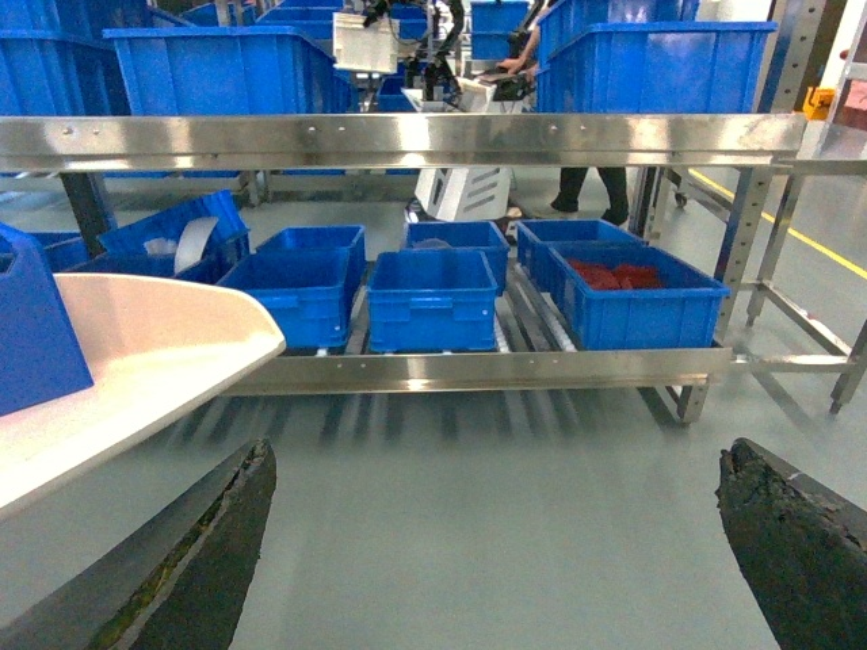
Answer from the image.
From the end effector fingertips to the tray located at (149, 351) it is 26 cm.
